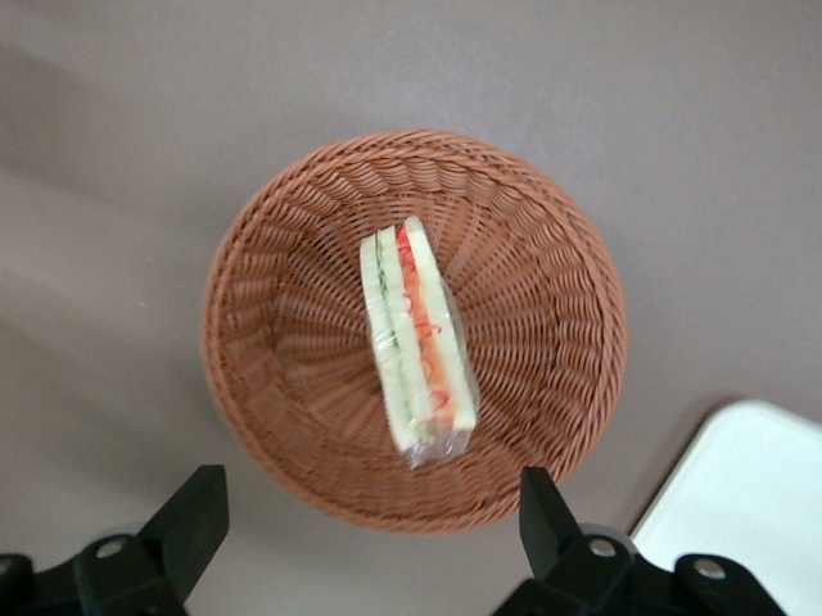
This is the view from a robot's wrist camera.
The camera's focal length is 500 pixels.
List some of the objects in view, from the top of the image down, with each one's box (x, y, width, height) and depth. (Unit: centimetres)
1. brown wicker basket: [203, 131, 424, 402], 39.6 cm
2. wrapped sandwich: [360, 217, 119, 250], 27.8 cm
3. white tray: [633, 400, 189, 216], 41.4 cm

